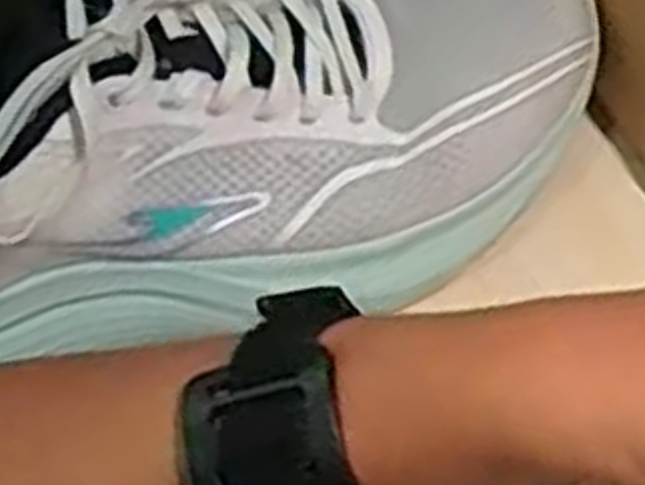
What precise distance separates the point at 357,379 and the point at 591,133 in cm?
20.3

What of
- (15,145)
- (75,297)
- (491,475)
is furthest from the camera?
(75,297)

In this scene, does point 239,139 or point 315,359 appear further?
point 239,139

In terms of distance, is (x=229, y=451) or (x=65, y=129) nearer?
(x=229, y=451)

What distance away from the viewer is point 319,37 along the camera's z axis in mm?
409

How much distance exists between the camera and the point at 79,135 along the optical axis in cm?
35.8

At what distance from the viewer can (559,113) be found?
16.47 inches

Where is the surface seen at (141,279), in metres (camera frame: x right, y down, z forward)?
(-0.054, 0.011, 0.392)

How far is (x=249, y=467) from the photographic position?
0.286 metres

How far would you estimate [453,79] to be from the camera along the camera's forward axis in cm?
41.4

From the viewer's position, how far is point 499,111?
406mm

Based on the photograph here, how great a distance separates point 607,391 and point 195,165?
0.533ft

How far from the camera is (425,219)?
0.408 metres

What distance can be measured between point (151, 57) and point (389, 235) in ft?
0.304

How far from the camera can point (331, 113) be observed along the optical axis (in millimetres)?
406

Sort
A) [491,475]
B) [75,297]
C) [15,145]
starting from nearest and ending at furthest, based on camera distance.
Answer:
[491,475], [15,145], [75,297]

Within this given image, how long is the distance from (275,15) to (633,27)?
194 mm

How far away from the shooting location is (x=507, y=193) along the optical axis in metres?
0.418

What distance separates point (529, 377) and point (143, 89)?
0.154m

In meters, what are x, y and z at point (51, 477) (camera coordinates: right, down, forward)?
(-0.064, 0.055, 0.307)

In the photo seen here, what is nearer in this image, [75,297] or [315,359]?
[315,359]

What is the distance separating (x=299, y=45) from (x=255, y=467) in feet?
0.538

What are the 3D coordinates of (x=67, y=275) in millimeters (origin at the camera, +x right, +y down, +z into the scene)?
(-75, 10, 382)
